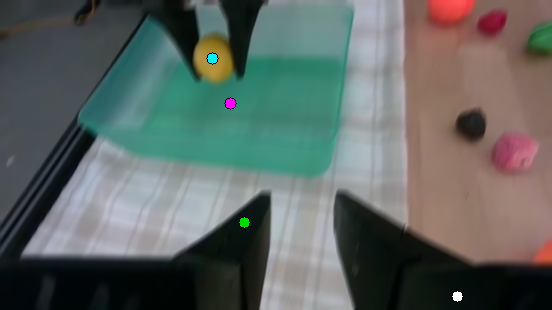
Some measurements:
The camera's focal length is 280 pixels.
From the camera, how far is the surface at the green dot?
7.8 centimetres
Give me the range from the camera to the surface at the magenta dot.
33.9 centimetres
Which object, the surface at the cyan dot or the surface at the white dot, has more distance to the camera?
the surface at the cyan dot
